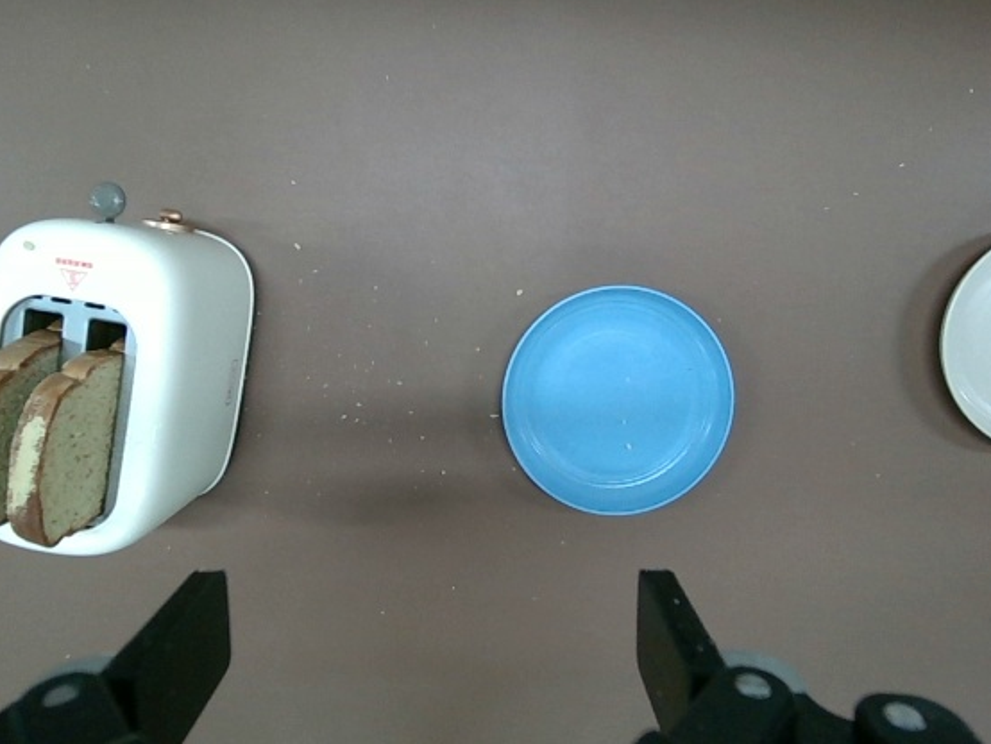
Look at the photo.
One statement says the toaster is right of the image centre; another says it is left. Which should be accepted, the second or the first?
Answer:
the second
With the picture turned half a revolution, where would the toaster lie relative to the gripper, right or left?
Answer:
right
